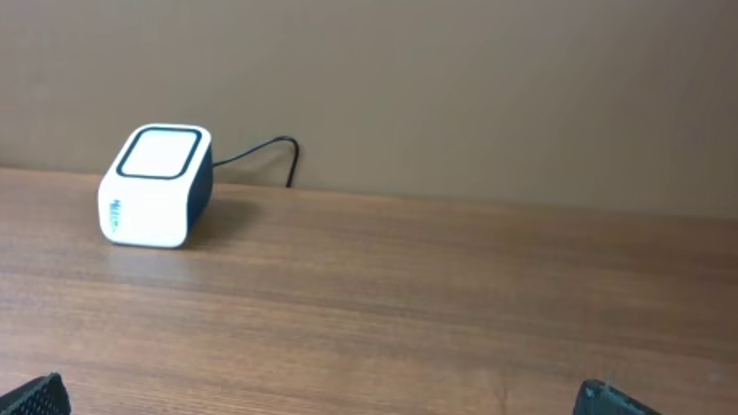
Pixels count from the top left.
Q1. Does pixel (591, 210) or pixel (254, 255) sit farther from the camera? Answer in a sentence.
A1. In terms of distance to the camera, between pixel (591, 210) and pixel (254, 255) the larger belongs to pixel (591, 210).

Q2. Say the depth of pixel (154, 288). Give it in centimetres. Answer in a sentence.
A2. Pixel (154, 288) appears at a camera distance of 42.6 centimetres.

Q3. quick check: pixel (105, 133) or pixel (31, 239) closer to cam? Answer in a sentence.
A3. In the comparison between pixel (105, 133) and pixel (31, 239), the closer to the camera is pixel (31, 239).

